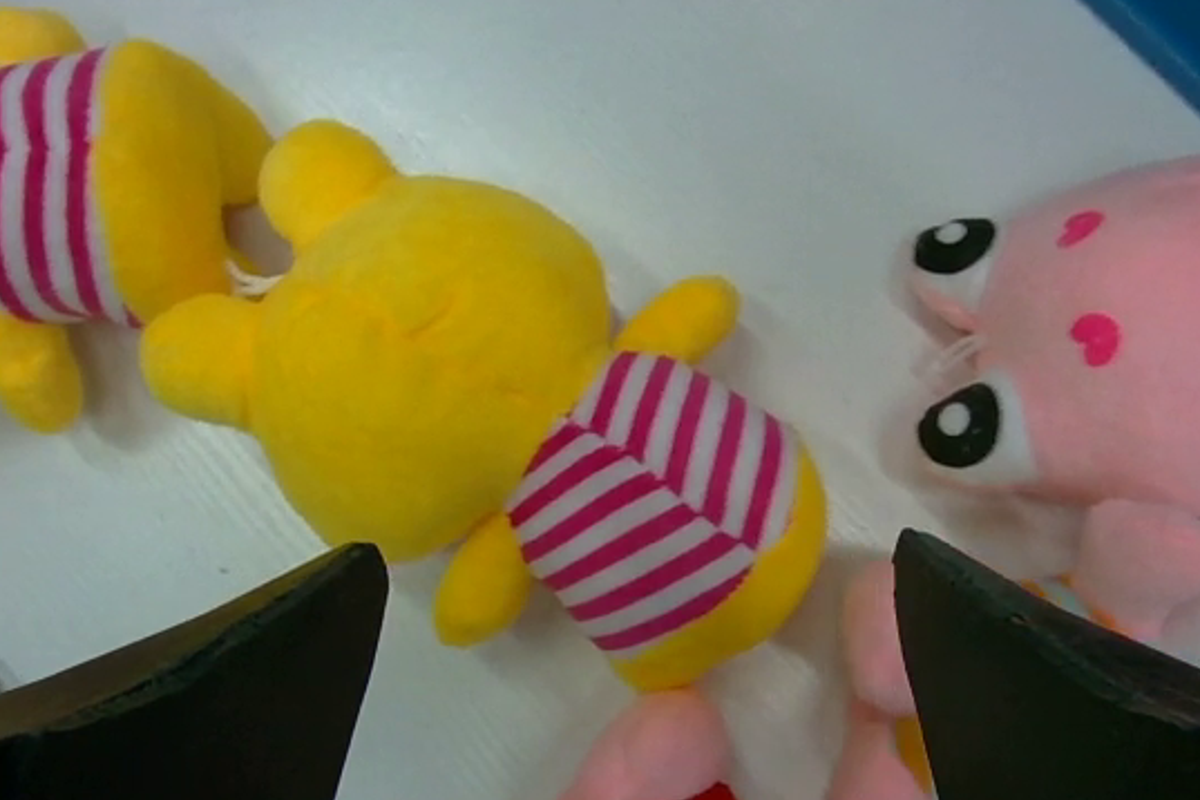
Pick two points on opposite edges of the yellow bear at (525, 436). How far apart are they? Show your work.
Physical span ≈ 19.5 cm
Endpoints: (197, 297), (818, 560)
Span in the image = √((818 - 197)² + (560 - 297)²) = 674 px
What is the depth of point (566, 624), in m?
0.306
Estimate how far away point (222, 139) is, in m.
0.279
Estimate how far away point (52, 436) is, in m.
0.313
